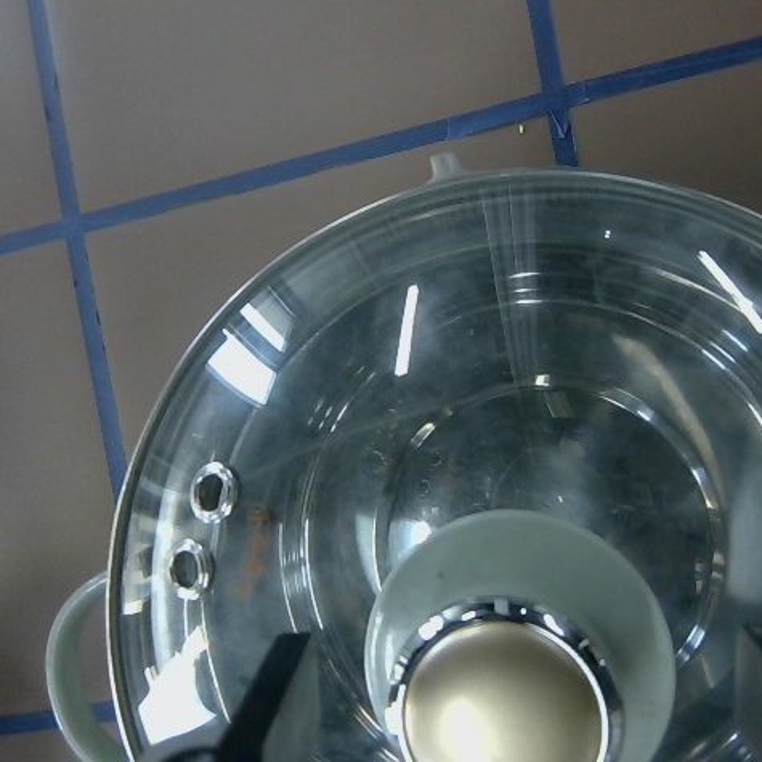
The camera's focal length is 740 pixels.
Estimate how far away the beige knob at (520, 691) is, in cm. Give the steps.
Actual size ≈ 3.6 cm
Edges: (406, 691), (597, 691)
Apparent size = 597 - 406 = 191 px
Depth = focal length * actual size / apparent size = 740 * 3.6 / 191 = 13.9 cm
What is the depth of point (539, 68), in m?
0.332
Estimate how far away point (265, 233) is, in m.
0.351
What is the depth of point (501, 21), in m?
0.335
